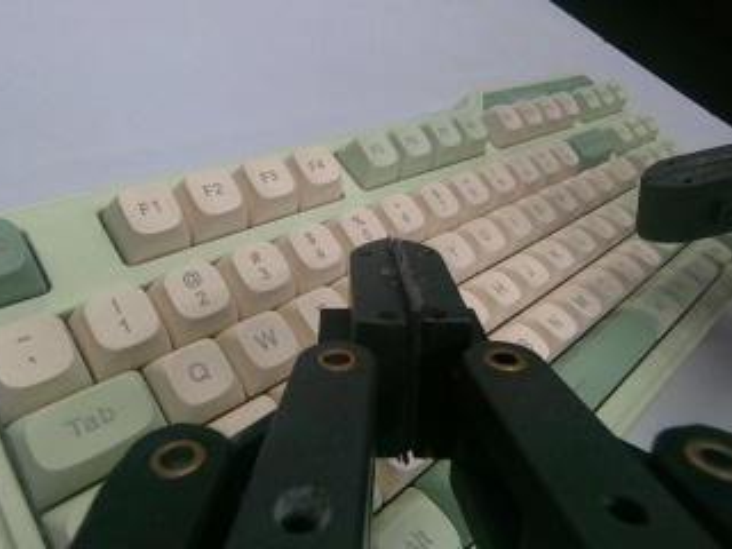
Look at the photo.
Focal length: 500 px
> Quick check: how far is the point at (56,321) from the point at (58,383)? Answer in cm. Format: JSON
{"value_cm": 1.3}
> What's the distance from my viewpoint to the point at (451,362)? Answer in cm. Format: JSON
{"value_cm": 8.0}
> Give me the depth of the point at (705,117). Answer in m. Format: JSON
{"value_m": 0.453}
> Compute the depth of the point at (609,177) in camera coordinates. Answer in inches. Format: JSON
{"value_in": 9.7}
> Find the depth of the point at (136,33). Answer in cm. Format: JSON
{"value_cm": 24.1}
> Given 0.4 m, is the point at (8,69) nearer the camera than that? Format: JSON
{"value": true}
